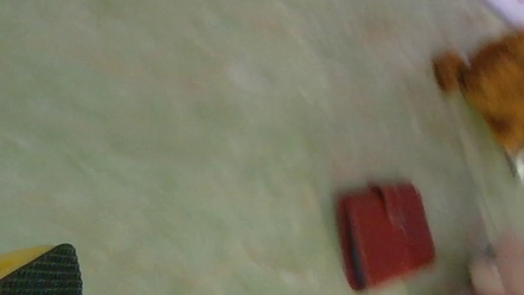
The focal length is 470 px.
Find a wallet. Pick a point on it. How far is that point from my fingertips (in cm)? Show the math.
Where the fingertips would meet: at (301, 241), depth: about 9.5 cm
Wallet: at (384, 232), depth: about 37.8 cm
Ahead = object depth - fingertip depth = 37.8 - 9.5 = 28.3 cm
Right of the fingertips: about 7.1 cm
Down from the fingertips: about 8.2 cm
Distance = sqrt(ahead^2 + right^2 + down^2) = sqrt(28.3^2 + 7.1^2 + 8.2^2) = 30.3 cm
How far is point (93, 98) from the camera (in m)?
0.269
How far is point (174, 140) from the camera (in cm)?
29.7
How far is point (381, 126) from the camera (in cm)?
45.5
